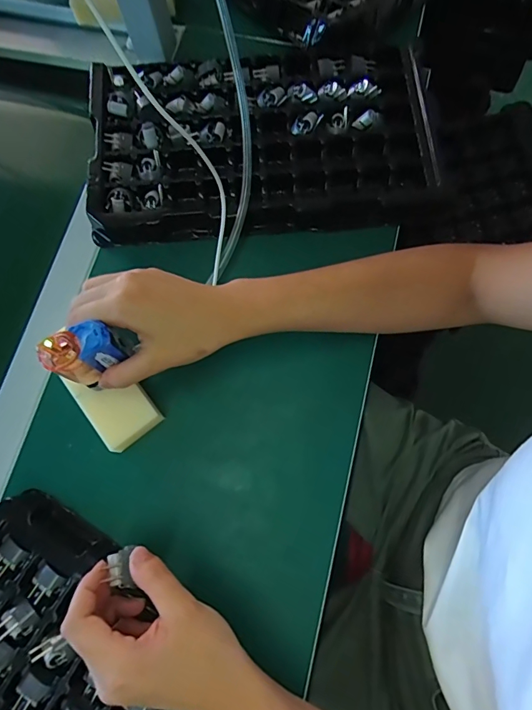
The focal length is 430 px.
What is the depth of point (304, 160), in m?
0.438
